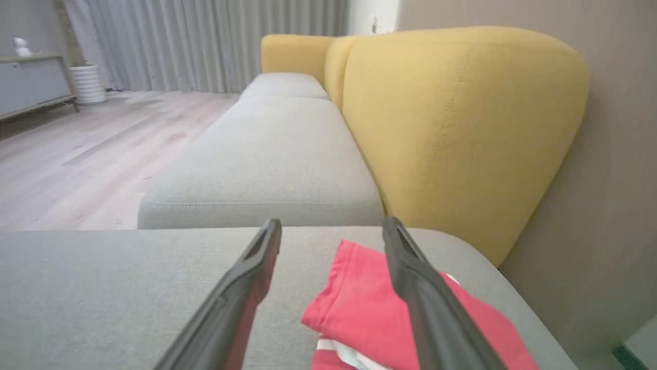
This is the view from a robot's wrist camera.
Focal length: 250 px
depth from camera for the point at 295,20
Answer: It's 289.2 cm away.
between the point at 323,316 and the yellow backrest at 451,128 which is further from camera
Answer: The yellow backrest at 451,128 is more distant.
What distance separates the yellow backrest at 451,128 from the point at 323,316?
Answer: The distance is about 39.1 cm.
So which is further, the point at 424,288 or the garment at 370,309?
Answer: That's the garment at 370,309.
Please compare the point at 404,68 and the point at 76,57 and say which is nearer to the camera.
Answer: The point at 404,68 is closer.
